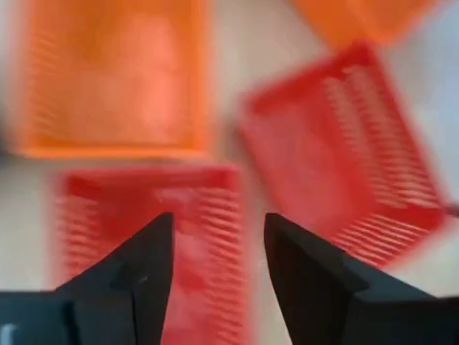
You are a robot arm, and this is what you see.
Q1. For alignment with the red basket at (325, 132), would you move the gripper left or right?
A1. Right.

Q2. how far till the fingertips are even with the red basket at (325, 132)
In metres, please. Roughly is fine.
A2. 0.17 m.

